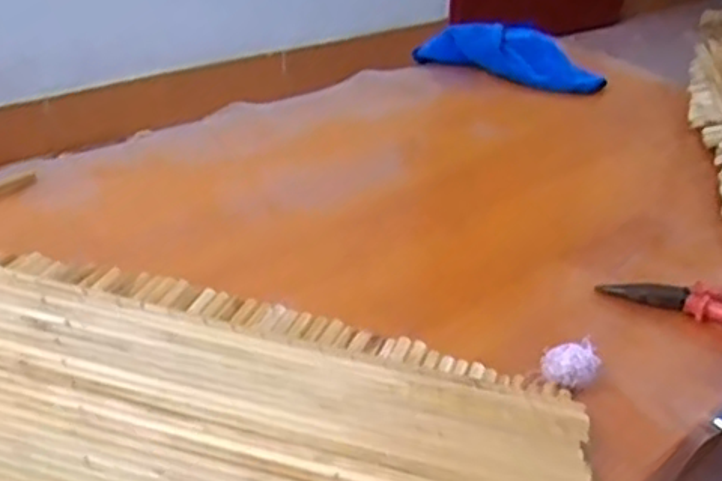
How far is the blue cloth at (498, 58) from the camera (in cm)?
111.4
